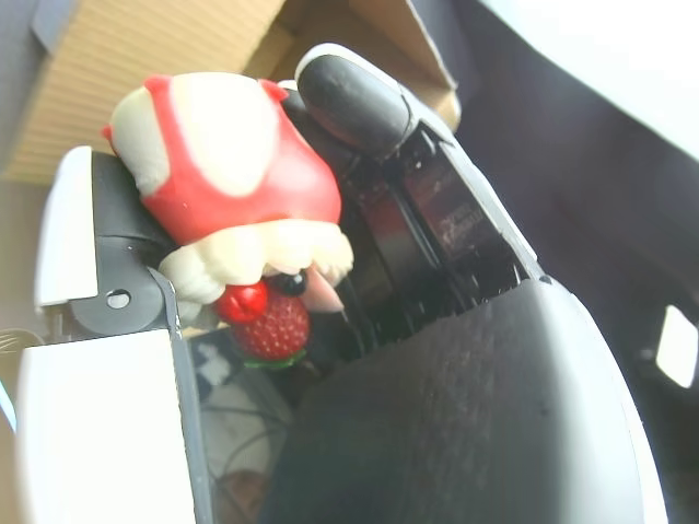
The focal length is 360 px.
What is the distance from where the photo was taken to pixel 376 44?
31.4 cm

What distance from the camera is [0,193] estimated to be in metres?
0.287

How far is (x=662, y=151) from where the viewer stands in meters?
0.342

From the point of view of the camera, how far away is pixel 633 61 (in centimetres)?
32.4

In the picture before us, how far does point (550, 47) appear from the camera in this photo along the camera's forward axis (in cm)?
36.7

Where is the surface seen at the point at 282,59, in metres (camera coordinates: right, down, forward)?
(-0.064, -0.196, 0.364)

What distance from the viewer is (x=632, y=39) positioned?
0.315 m

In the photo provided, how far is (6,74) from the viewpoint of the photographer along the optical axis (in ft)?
0.785

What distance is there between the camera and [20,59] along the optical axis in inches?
9.40

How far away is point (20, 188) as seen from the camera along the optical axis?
0.295 meters
